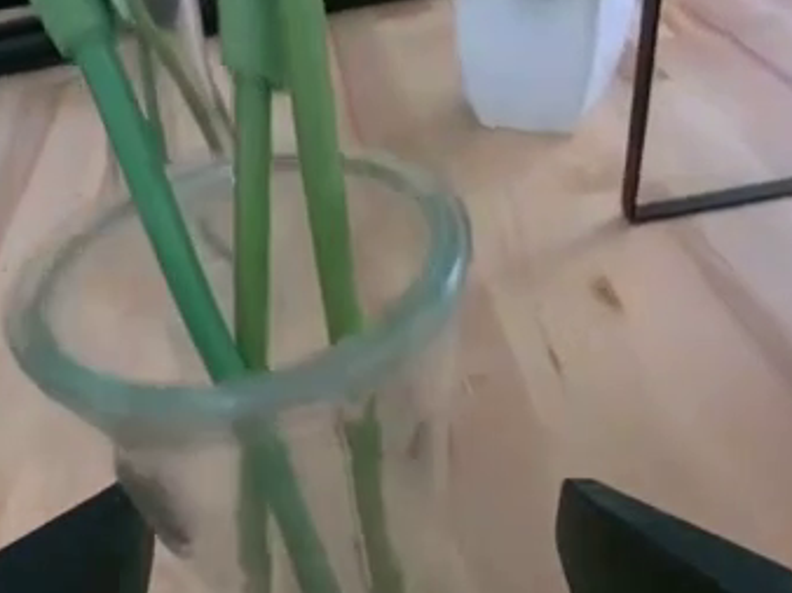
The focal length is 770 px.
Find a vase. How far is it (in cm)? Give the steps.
Pixel: (537, 38)
Edge pixels: (460, 64), (621, 50)
Size in pixels = √((621 - 460)² + (64 - 50)²) = 162 px
Actual size ≈ 7.2 cm
Distance from the camera = focal length · actual size / size in pixels = 770 · 7.2 / 162 = 34.2 cm
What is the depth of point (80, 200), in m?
0.40
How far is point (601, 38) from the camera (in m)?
0.32
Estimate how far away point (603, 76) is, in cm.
34.9
